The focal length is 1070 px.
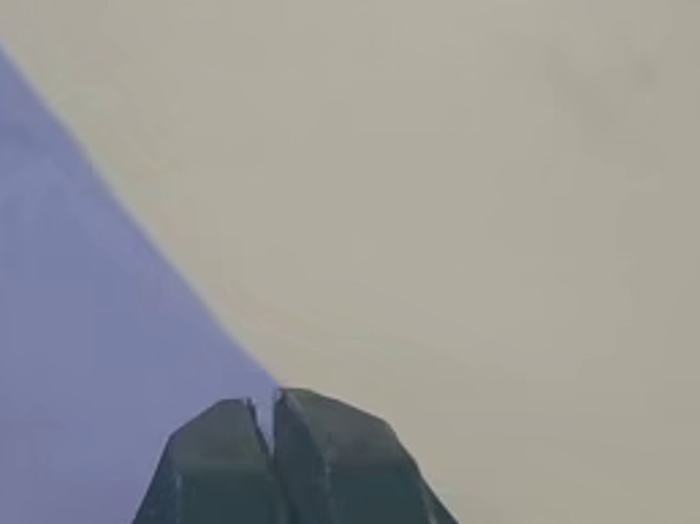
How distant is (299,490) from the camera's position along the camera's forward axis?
0.075 metres

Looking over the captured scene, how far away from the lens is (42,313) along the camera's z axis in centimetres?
10.5

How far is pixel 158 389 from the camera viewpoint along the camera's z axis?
10.2 centimetres

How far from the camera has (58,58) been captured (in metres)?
0.126

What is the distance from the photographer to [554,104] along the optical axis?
0.438ft

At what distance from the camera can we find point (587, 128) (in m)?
0.132

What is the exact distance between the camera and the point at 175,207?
11.6 centimetres
